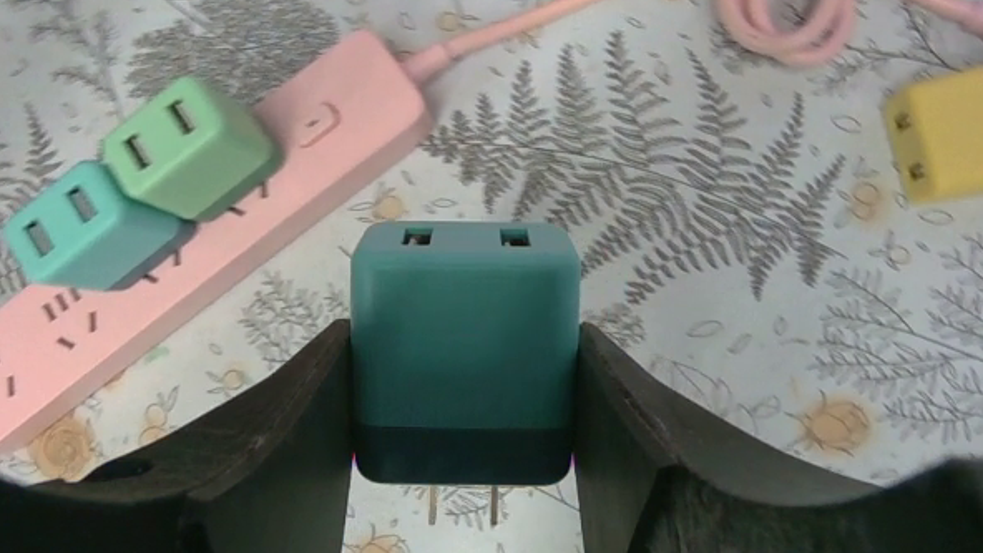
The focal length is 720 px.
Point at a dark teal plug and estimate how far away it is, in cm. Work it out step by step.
Position in the image: (465, 298)
Edge pixels: (352, 352), (577, 352)
Size in the image = 577 - 352 = 225 px
Physical size ≈ 3.9 cm
Depth = focal length * physical size / size in the image = 720 * 3.9 / 225 = 12.5 cm
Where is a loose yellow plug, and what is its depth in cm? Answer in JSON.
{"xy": [982, 127], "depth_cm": 23.1}
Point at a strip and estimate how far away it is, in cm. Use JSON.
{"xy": [156, 266], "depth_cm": 26.7}
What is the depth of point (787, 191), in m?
0.263
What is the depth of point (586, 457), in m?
0.119
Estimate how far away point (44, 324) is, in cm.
27.4
